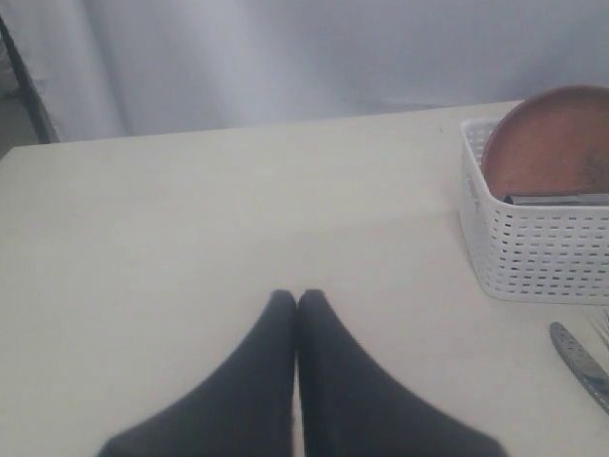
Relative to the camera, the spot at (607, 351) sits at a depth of 33 centimetres.
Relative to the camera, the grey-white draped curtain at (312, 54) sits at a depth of 72 centimetres.
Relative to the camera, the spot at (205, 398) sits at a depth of 7 centimetres.
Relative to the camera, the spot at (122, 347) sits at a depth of 36 centimetres.
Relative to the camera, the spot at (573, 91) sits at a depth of 34 centimetres.
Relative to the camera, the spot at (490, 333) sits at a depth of 35 centimetres.
